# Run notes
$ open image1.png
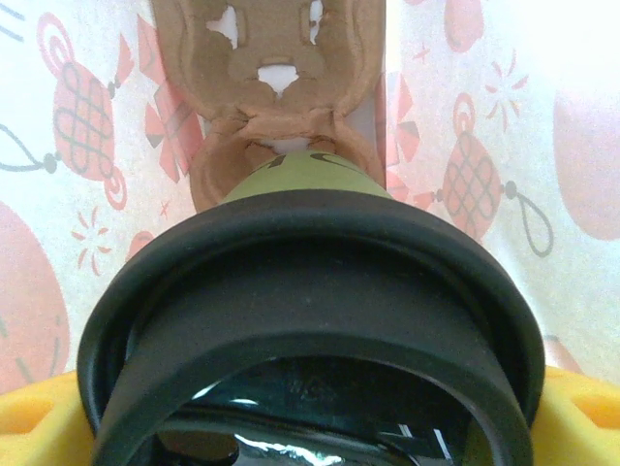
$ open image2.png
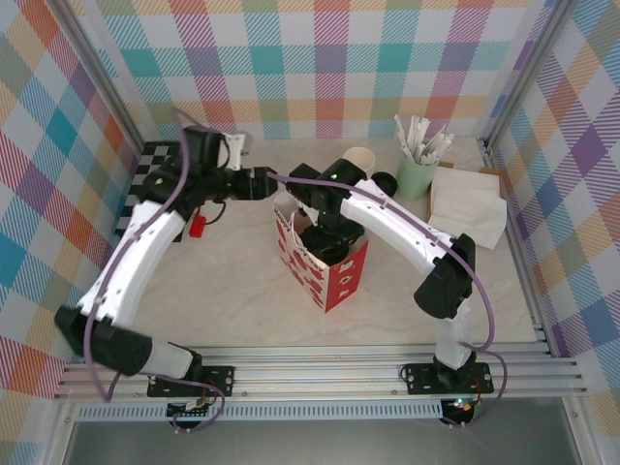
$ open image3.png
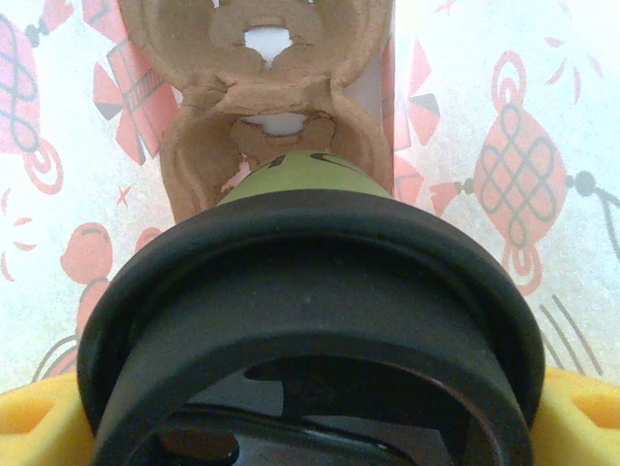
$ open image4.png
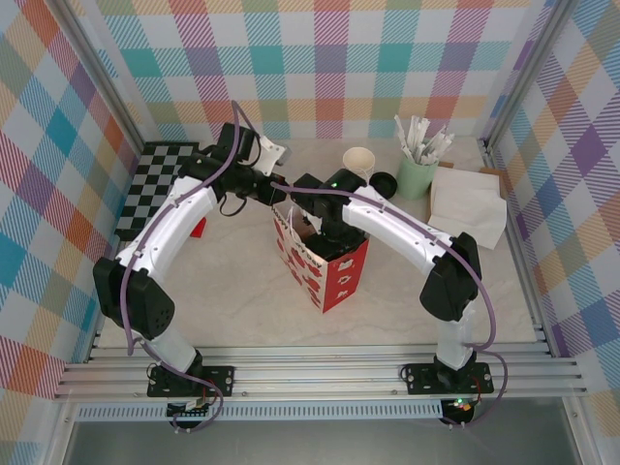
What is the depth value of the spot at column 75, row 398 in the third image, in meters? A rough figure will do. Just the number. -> 0.07
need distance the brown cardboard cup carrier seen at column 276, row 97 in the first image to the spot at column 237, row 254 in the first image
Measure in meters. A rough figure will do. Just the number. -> 0.19
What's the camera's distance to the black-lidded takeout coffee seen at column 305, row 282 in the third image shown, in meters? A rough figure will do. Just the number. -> 0.05
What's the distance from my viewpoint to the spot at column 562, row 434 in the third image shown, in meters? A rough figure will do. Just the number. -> 0.06
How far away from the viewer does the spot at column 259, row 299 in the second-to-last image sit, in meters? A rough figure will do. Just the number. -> 0.05
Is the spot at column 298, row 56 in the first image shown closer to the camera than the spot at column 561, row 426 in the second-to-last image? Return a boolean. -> false
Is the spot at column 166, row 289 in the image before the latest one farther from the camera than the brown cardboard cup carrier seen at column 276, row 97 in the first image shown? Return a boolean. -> false
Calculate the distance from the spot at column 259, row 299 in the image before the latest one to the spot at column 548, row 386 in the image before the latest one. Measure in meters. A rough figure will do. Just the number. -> 0.06
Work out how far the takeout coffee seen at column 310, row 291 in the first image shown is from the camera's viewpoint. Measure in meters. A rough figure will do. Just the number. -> 0.05
